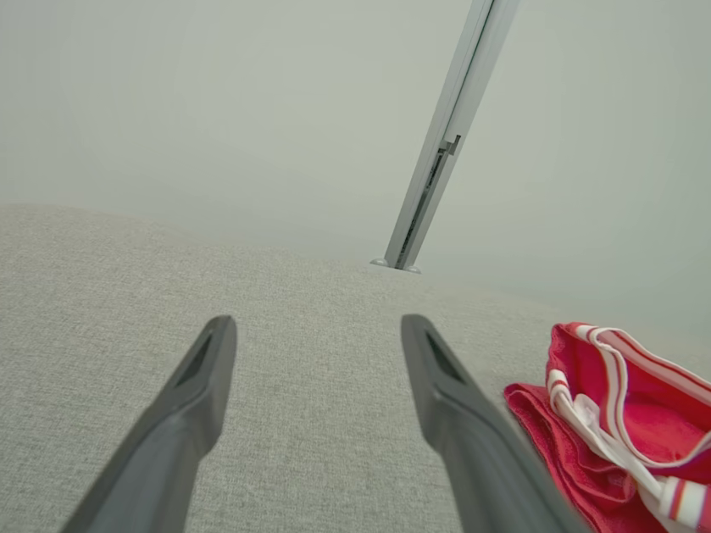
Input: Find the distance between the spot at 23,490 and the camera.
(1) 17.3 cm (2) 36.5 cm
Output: (1)
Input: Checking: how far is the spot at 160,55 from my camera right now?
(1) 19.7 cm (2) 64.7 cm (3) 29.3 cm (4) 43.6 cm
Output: (2)
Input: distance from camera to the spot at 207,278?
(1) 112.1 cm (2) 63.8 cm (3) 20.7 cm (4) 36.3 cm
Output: (4)
